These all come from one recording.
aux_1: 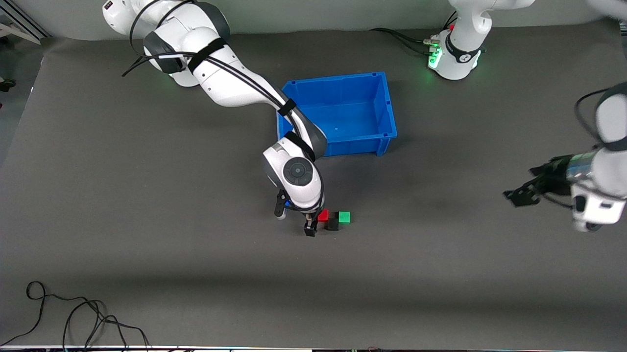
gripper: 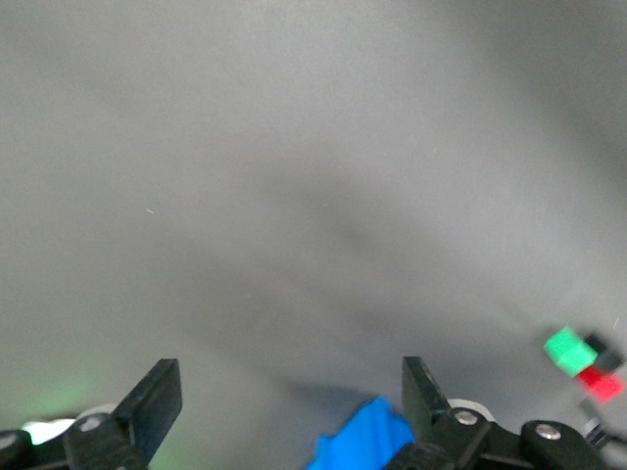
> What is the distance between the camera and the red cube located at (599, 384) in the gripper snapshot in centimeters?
49.6 cm.
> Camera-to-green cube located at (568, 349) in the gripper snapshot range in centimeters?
48.1 cm.
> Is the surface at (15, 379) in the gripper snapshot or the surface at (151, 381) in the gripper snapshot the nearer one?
The surface at (151, 381) in the gripper snapshot.
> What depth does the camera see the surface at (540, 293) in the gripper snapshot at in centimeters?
48.2 cm.
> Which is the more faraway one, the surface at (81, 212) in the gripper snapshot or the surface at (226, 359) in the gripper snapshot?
The surface at (226, 359) in the gripper snapshot.
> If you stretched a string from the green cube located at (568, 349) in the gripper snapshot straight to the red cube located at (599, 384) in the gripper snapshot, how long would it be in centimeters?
7.4 cm.
